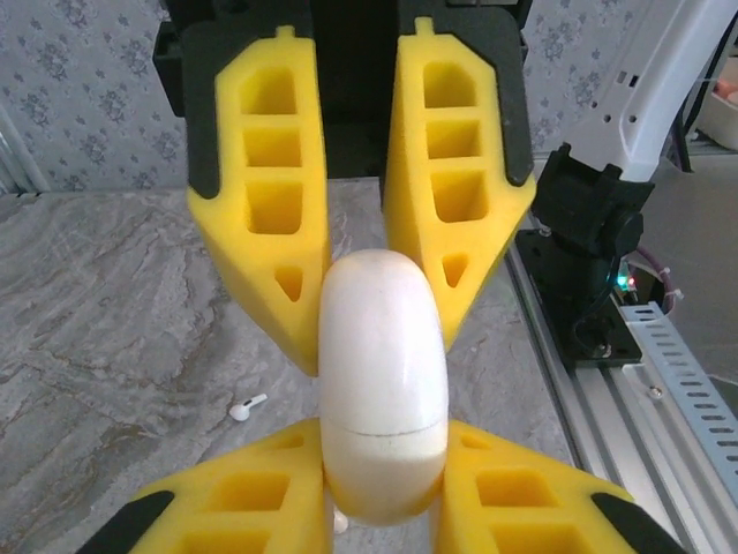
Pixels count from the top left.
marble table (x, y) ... (x=104, y=323)
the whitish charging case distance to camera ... 6.3 centimetres
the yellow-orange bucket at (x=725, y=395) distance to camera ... no yellow-orange bucket visible
